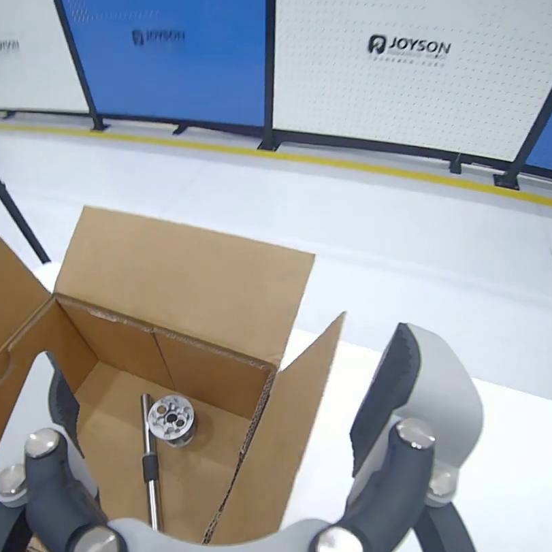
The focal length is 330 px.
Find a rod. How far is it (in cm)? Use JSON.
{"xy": [150, 462], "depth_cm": 41.6}
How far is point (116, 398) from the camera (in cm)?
48.9
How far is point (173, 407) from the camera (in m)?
0.435
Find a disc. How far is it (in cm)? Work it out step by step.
Pixel: (172, 420)
Opposite edges: (171, 395), (171, 445)
Size in the image = 445 - 395 = 50 px
Real size ~ 6.1 cm
Depth = focal length * real size / size in the image = 330 * 6.1 / 50 = 40.3 cm
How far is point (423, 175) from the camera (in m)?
1.889
